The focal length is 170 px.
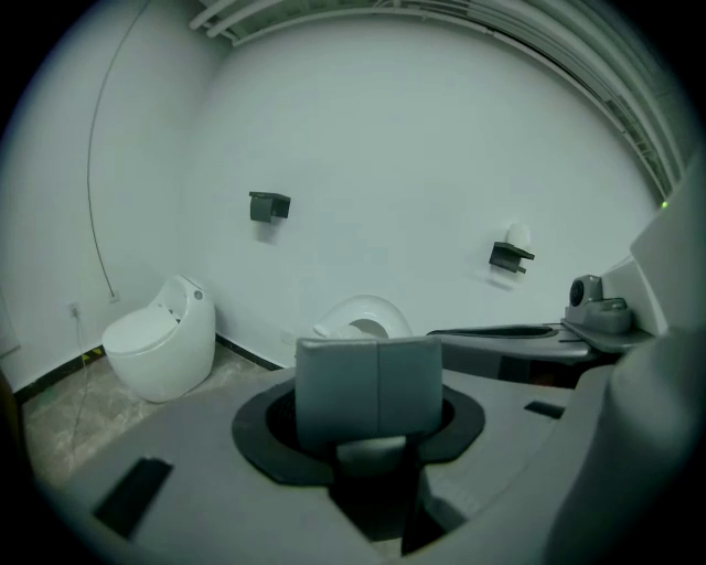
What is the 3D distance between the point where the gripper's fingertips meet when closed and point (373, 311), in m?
0.34

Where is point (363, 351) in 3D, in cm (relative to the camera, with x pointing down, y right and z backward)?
(2.9, 0.4, -6.6)

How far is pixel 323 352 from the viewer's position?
0.215 feet

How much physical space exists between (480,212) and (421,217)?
26.9cm

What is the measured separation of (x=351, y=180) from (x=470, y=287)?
72.1 cm

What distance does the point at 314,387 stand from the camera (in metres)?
0.06

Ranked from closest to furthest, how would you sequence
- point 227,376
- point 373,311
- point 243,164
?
point 373,311 < point 243,164 < point 227,376

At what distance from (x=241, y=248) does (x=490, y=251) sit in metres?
1.30

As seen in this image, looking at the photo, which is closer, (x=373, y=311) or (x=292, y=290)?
(x=373, y=311)

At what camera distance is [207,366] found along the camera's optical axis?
0.78m

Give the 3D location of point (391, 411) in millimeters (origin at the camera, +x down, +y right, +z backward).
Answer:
(57, 16, -61)

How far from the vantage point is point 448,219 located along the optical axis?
0.63 metres

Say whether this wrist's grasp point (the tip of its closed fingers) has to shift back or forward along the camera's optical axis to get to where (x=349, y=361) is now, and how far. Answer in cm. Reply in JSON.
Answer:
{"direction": "back", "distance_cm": 4.5}

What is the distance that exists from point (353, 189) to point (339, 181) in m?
0.08

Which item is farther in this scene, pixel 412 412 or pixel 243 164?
pixel 243 164

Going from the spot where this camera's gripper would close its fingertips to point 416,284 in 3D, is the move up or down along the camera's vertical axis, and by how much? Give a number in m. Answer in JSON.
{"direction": "up", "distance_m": 0.036}

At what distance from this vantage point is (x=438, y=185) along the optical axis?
60.6cm

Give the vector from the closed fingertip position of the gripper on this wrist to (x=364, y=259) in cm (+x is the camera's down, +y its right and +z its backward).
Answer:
(-14.5, 3.8, -63.1)

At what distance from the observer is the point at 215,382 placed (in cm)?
78.5

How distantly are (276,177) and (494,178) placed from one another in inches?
41.02

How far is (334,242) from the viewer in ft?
2.46

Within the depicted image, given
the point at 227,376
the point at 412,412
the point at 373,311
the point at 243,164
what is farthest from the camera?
the point at 227,376

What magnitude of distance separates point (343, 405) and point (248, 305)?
1.10 metres

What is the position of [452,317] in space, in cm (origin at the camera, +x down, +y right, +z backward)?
(17.6, 46.8, -71.5)

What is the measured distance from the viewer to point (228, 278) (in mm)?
933

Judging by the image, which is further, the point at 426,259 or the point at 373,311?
the point at 426,259

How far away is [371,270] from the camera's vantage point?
0.75m
